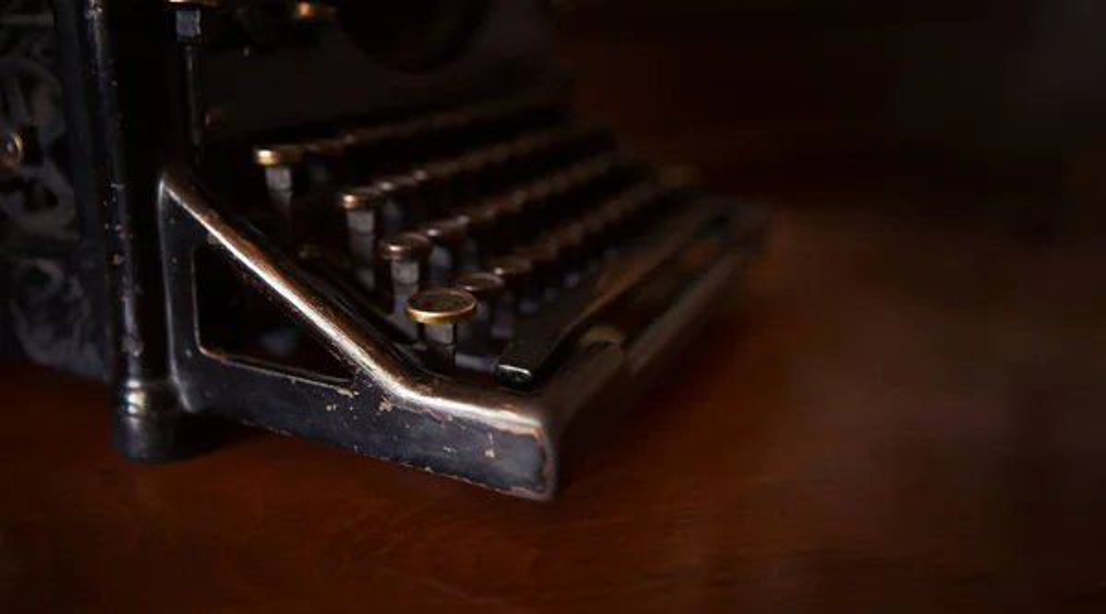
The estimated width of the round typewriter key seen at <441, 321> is 13 mm.
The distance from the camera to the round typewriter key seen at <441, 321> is 287 mm.
